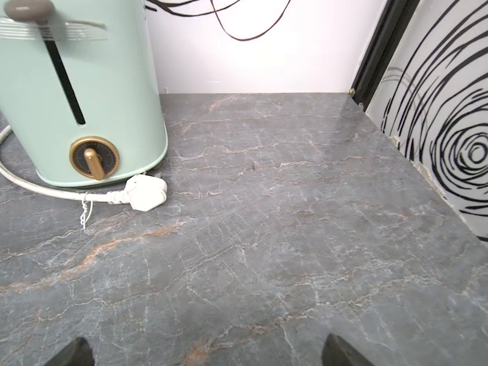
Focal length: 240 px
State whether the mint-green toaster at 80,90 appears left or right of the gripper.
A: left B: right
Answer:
A
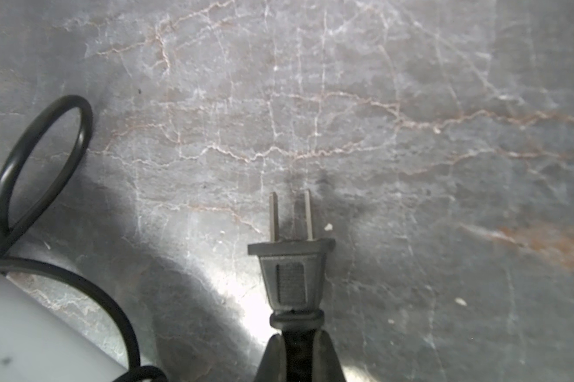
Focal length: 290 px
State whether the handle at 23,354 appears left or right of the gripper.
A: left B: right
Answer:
A
